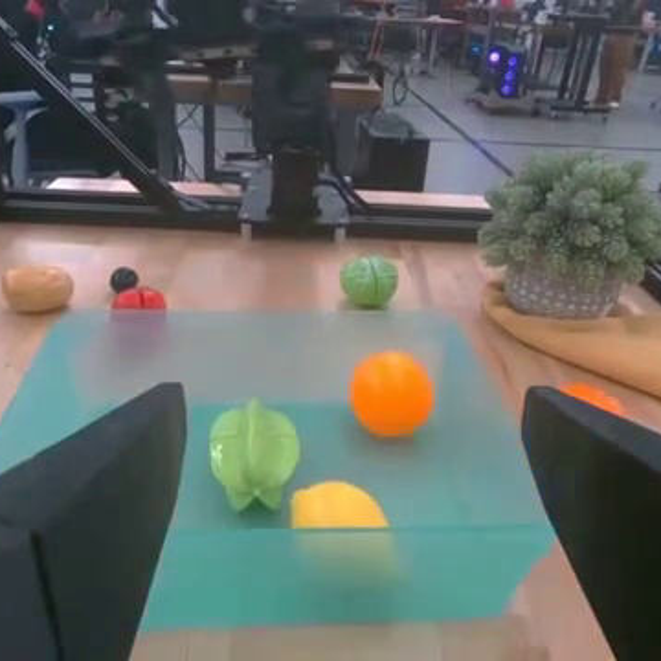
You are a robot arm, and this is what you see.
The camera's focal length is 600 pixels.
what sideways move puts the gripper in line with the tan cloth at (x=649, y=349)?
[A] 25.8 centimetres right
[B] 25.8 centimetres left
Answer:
[A] 25.8 centimetres right
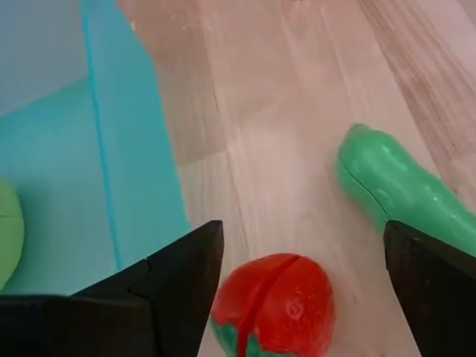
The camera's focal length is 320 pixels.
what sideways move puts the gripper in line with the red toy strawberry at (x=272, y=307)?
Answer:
1.1 centimetres left
